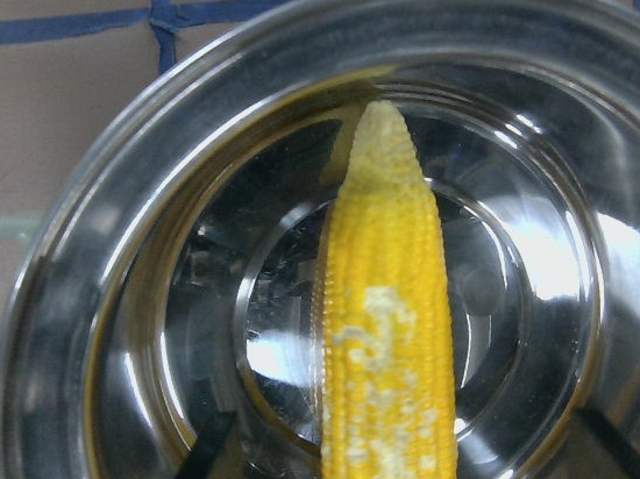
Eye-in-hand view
Distance from the end of the fingers to the corn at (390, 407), please. It's 2.5 cm.
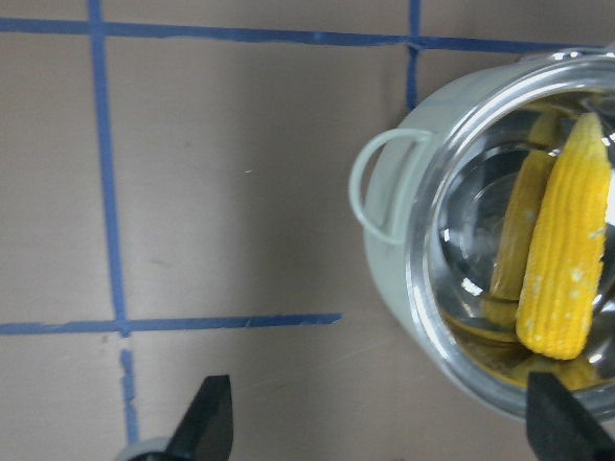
Distance from the end of the fingers to the corn at (563, 270), please. It's 24.4 cm.
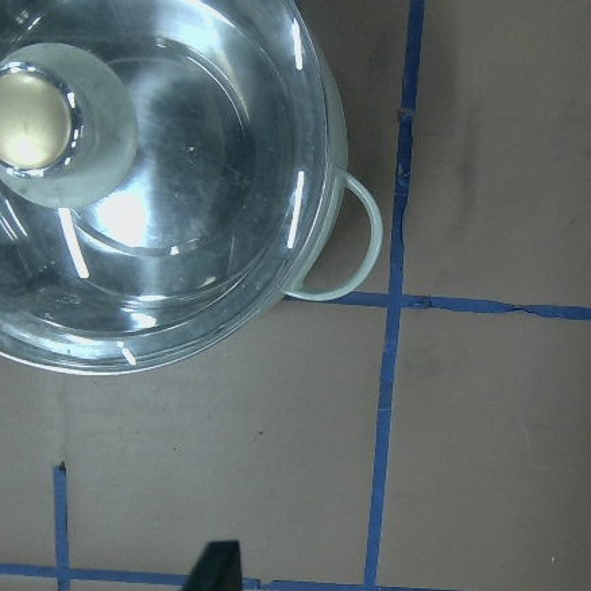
Distance from the end of the fingers to the lid, please. It's 23.1 cm.
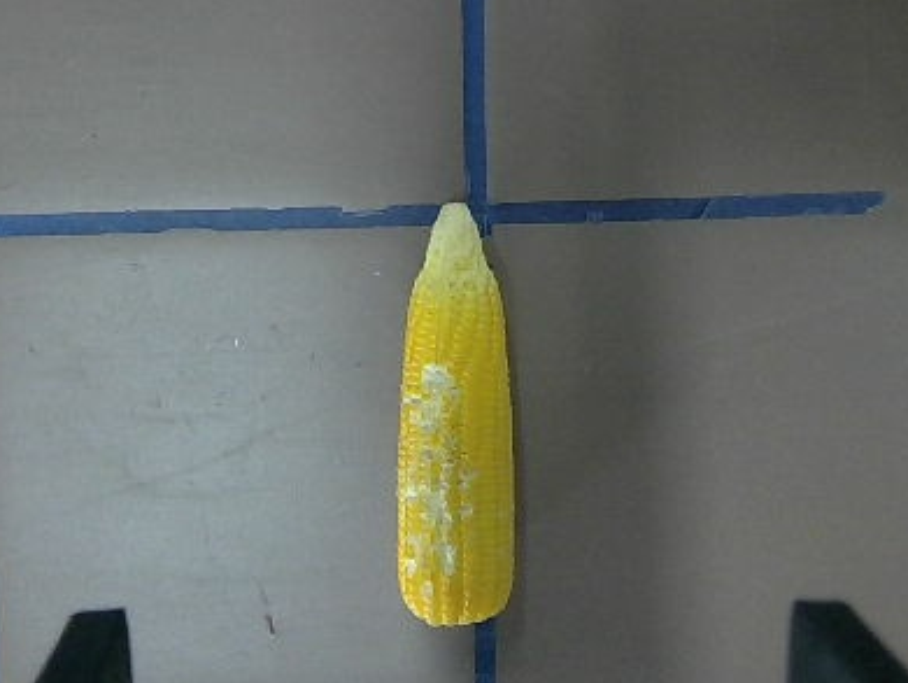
Distance from the end of the fingers to the corn, please. It's 32.1 cm.
